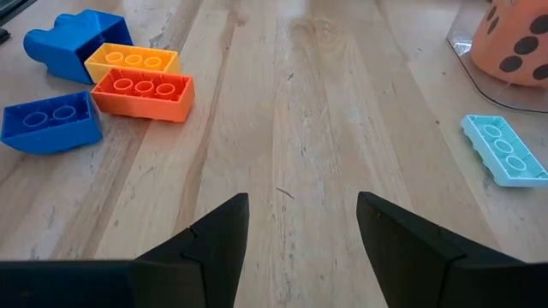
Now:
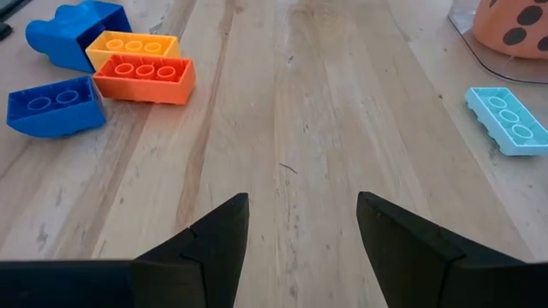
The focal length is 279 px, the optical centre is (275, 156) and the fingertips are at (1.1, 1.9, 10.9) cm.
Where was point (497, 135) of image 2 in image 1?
[491, 165]
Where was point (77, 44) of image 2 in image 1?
[76, 57]
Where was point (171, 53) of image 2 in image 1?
[171, 69]
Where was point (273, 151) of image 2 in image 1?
[270, 174]
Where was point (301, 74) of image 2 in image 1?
[301, 93]
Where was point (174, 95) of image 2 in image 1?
[172, 113]
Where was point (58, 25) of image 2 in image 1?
[57, 35]
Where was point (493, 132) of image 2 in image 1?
[488, 161]
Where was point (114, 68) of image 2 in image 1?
[113, 84]
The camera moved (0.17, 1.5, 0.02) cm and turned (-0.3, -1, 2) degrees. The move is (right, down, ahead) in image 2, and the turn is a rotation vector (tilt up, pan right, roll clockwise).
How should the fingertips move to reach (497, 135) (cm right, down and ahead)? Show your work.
Same point in image 1: (491, 165)
Lens distortion: small
Corrected for the turn = (491, 165) rotated by (0.3, 1, -2) degrees = (499, 156)
Shift in y = 156 - 135 = 21 px
Pixels from centre = 156 - 156 = 0 px
Depth = (focal length * move down - pixels from centre * move ahead) / shift = (279 * 1.5 - 0 * 0.02) / 21 = (418.5 - 0) / 21 = 418.5 / 21 = 19.9 cm
Right of the camera: about 16.1 cm
Down from the camera: about -1.5 cm
From the fingertips = (right, down, depth) - fingertips = (16.1, -1.5, 19.9) - (1.1, 1.9, 10.9) = (15.0, -3.4, 9.0) cm
Between the fingers? no
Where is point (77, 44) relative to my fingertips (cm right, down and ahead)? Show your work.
Same point in image 1: (76, 57)
Lens distortion: small
Corrected for the turn = (76, 57) rotated by (0.3, 1, -2) degrees = (80, 63)
Shift in y = 63 - 44 = 19 px
Pixels from centre = 63 - 156 = -93 px
Depth = (focal length * move down - pixels from centre * move ahead) / shift = (279 * 1.5 - (-93) * 0.02) / 19 = (418.5 - (-1.86)) / 19 = 420.36 / 19 = 22.1 cm
Right of the camera: about -15.9 cm
Down from the camera: about -9.0 cm
From the fingertips = (right, down, depth) - fingertips = (-15.9, -9.0, 22.1) - (1.1, 1.9, 10.9) = (-17.0, -10.9, 11.2) cm
Between the fingers? no
